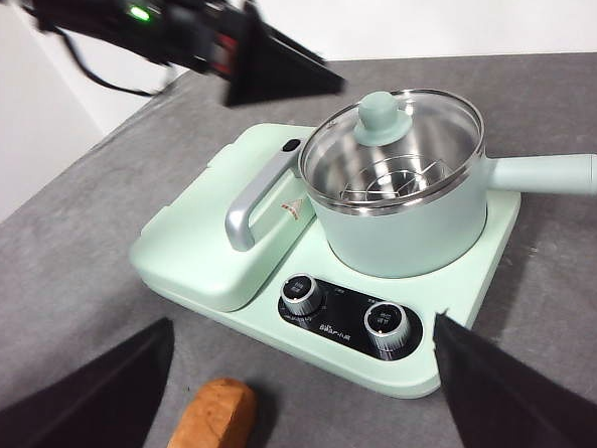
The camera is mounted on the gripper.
closer to camera (the spot at (108,331) vs the spot at (122,198)): The spot at (108,331)
closer to camera (the spot at (361,110) vs the spot at (106,9)): The spot at (106,9)
closer to camera (the spot at (280,445) vs the spot at (221,246)): The spot at (280,445)
measured depth of the spot at (273,314): 41.0 cm
